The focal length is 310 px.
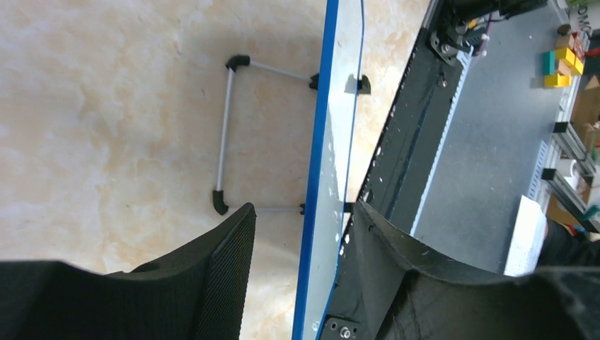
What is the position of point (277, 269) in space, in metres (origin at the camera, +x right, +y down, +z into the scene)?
(-0.031, 0.113, 0.346)

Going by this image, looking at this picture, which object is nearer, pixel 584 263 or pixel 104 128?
pixel 104 128

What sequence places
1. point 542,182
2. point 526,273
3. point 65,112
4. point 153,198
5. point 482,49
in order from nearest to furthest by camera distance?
1. point 65,112
2. point 153,198
3. point 482,49
4. point 526,273
5. point 542,182

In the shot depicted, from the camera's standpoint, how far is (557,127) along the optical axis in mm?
730

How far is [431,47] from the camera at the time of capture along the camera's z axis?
1.516 ft

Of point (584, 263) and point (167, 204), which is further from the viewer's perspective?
point (584, 263)

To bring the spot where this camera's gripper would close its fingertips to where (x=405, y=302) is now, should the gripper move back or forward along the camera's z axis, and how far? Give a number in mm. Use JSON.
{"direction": "back", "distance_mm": 79}

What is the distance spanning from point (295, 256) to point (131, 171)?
0.644ft

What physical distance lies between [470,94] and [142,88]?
1.683ft

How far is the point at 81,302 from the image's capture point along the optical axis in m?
0.038

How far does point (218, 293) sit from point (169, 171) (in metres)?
0.221

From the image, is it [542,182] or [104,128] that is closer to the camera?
[104,128]

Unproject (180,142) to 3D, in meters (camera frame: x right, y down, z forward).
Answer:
(-0.115, -0.025, 0.281)

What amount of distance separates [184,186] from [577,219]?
1.029 meters

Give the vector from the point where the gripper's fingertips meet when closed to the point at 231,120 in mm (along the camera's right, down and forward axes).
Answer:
(-74, -69, 156)

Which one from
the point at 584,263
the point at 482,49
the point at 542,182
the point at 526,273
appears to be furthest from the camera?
the point at 584,263

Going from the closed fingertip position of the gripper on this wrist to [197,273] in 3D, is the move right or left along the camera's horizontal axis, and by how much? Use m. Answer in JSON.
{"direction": "left", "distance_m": 0.024}

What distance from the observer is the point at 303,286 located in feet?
0.521

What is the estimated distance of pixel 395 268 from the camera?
79 mm

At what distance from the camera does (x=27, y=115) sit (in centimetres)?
22.2

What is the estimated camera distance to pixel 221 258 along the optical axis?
0.087m

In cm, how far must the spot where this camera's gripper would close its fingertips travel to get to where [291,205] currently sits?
20.3

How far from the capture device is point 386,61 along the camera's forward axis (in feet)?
1.383

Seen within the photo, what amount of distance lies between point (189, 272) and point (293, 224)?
0.290 metres

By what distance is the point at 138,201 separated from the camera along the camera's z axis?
0.869ft

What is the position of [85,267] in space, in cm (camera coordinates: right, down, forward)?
(-17.9, 7.9, 24.7)

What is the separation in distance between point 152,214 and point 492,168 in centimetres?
59.2
